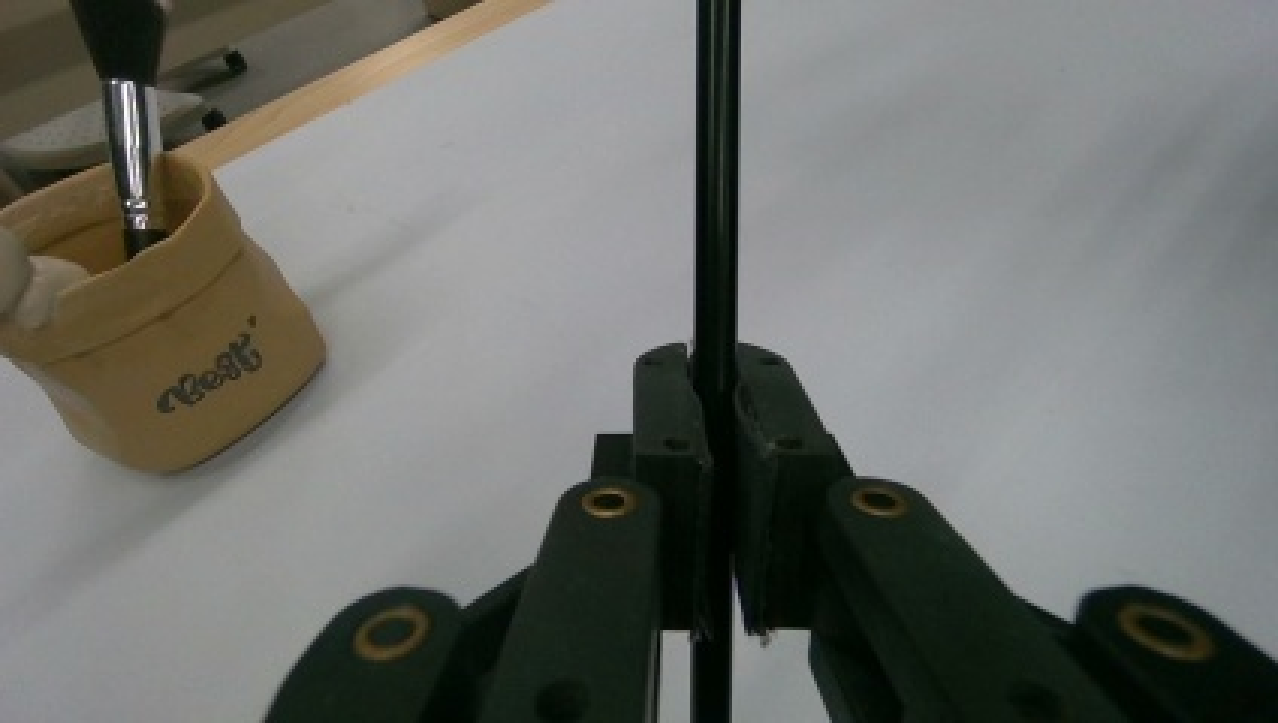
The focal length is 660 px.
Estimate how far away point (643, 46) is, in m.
0.389
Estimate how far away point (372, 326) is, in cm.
26.5
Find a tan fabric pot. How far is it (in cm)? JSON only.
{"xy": [176, 350], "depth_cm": 20.0}
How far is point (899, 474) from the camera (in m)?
0.197
